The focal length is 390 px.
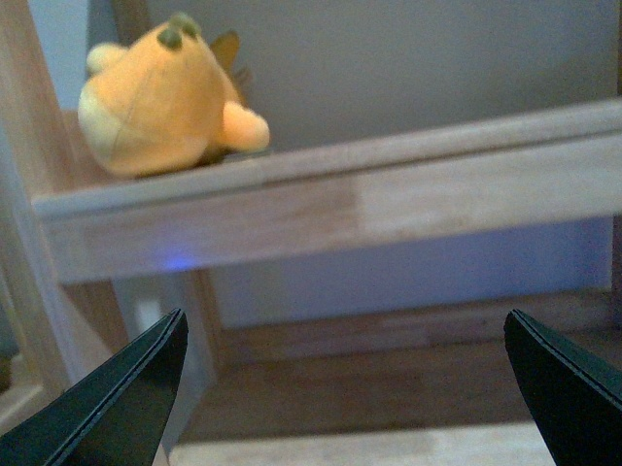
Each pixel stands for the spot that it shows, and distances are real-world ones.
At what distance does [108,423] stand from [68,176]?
31.8 cm

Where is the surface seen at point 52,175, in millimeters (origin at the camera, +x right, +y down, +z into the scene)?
(-209, -51, 311)

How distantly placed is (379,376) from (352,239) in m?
0.35

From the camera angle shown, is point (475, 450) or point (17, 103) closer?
point (17, 103)

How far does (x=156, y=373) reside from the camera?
0.08 meters

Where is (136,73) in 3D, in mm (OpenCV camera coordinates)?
(-129, -122, 284)

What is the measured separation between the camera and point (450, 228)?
0.26 m

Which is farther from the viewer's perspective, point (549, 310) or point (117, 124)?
point (549, 310)

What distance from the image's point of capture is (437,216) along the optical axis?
26.3 centimetres

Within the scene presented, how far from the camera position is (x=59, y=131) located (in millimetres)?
319

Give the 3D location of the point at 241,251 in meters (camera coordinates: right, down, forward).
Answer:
(-0.051, 0.011, 0.283)

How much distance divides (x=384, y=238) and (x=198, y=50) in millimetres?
207

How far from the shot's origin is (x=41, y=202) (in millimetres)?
293

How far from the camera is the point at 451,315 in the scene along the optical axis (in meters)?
0.59

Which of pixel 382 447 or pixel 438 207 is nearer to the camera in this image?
pixel 438 207

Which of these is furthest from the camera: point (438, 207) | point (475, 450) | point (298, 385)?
point (298, 385)

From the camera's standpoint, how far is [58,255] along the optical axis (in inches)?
11.97

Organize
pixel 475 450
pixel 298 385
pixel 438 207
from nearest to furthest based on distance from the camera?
pixel 438 207, pixel 475 450, pixel 298 385

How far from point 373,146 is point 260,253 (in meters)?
0.11

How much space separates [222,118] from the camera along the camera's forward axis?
1.184 ft

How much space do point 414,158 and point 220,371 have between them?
509mm

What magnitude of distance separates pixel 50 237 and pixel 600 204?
0.40 metres

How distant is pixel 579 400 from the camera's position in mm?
75
